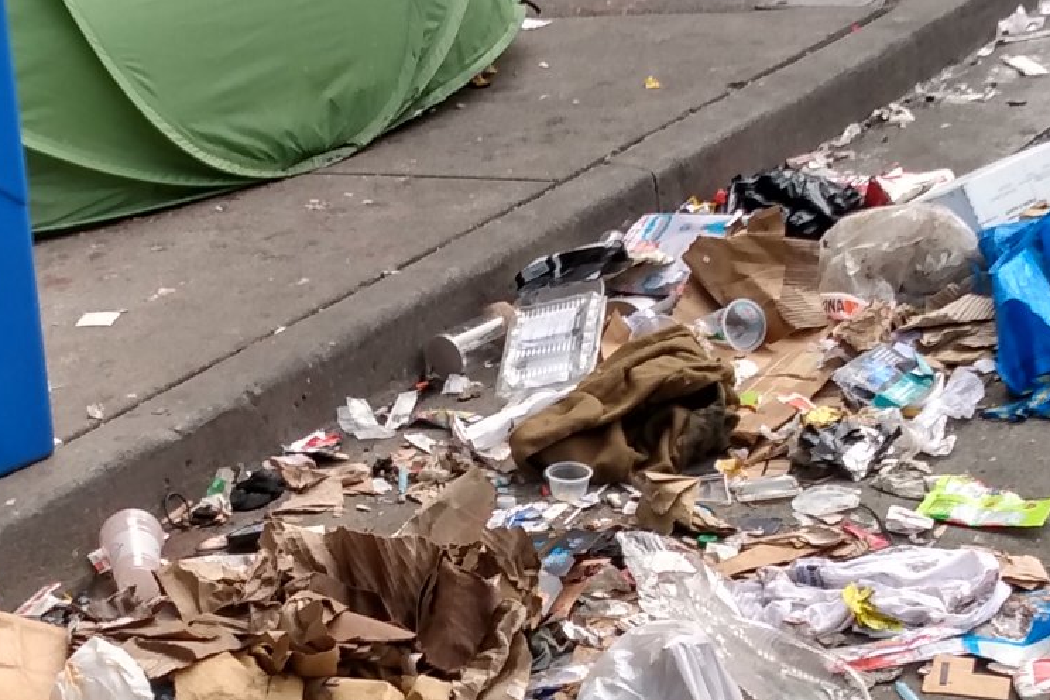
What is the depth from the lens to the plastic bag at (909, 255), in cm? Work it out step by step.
Edges: (819, 251), (978, 256)
Actual size parallel to the image plane ≈ 36.6 cm
Size in the image = √((978 − 819)² + (256 − 251)²) = 159 px
Focal length ≈ 2230 px
Distance = focal length × actual size ÷ size in the image = 2230 × 36.6 ÷ 159 = 513.3 cm
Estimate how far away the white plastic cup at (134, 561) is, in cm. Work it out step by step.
Edges: (135, 508), (135, 601)
Actual size parallel to the image plane ≈ 16.2 cm
Size in the image = 601 − 508 = 93 px
Distance = focal length × actual size ÷ size in the image = 2230 × 16.2 ÷ 93 = 388.5 cm
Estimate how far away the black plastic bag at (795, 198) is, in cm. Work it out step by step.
Edges: (733, 178), (846, 215)
Actual size parallel to the image plane ≈ 29.5 cm
Size in the image = √((846 − 733)² + (215 − 178)²) = 119 px
Distance = focal length × actual size ÷ size in the image = 2230 × 29.5 ÷ 119 = 552.8 cm
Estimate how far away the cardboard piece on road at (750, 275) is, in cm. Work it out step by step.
Edges: (688, 273), (820, 273)
Actual size parallel to the image plane ≈ 29.7 cm
Size in the image = 820 − 688 = 132 px
Distance = focal length × actual size ÷ size in the image = 2230 × 29.7 ÷ 132 = 501.8 cm
